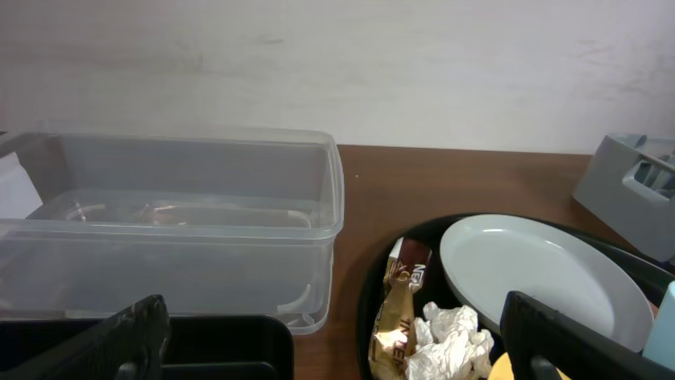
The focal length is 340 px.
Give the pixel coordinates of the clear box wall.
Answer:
[211,221]

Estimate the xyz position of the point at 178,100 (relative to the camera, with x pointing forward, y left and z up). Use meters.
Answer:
(0.567, 0.265, 0.149)

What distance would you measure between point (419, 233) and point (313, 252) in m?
0.17

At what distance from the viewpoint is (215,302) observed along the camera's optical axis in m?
0.27

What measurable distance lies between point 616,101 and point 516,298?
29.32 inches

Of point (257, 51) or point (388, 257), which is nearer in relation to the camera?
point (388, 257)

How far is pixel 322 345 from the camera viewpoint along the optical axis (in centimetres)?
27.3

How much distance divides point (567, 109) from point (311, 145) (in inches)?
20.92

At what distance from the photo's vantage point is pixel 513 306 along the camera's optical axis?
91 mm

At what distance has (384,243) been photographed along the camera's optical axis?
15.53 inches

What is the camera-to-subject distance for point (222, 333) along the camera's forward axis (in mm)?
237

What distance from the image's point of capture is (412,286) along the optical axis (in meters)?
0.30

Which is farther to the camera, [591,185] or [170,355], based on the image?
[591,185]

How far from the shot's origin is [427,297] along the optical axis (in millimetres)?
318

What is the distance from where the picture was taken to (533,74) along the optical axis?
59.4cm

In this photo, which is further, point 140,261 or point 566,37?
point 566,37

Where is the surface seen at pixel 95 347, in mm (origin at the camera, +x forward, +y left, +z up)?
(68, 48, -31)

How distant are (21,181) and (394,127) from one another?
51.5 cm
